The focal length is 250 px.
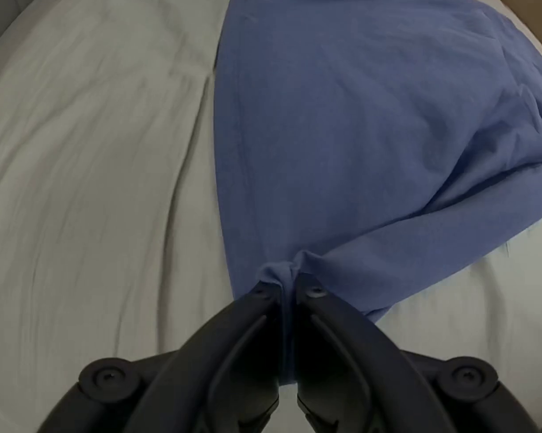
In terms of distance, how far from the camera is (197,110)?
162mm

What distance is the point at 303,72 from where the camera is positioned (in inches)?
7.09

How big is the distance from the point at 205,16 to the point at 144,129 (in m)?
0.148

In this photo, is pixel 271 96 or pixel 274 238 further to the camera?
pixel 271 96

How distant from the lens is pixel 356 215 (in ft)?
0.519

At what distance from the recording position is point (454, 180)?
162 mm

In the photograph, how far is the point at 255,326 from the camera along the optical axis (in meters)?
0.079

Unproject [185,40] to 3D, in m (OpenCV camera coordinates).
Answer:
(-0.082, -0.156, 0.183)

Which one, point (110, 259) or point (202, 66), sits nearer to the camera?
point (110, 259)

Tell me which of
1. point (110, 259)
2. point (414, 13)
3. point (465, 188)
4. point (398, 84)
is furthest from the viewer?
point (414, 13)

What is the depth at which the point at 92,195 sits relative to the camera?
0.472 feet

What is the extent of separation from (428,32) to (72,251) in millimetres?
402

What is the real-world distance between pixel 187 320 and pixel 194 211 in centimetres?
6.2

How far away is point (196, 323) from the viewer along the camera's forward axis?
130 mm

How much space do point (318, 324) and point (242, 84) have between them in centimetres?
17.4

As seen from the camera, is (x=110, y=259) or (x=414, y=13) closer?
(x=110, y=259)

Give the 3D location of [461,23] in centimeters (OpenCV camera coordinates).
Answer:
(27.8, -26.8, 21.4)

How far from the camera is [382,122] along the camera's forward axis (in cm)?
17.2

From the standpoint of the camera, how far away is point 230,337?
0.232 feet

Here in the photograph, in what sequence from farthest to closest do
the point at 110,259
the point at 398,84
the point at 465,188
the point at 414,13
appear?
the point at 414,13, the point at 398,84, the point at 465,188, the point at 110,259

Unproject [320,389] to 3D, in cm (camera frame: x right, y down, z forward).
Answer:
(1.7, 6.5, 7.9)

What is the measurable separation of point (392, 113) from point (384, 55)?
74 millimetres

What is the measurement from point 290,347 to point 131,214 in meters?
0.117
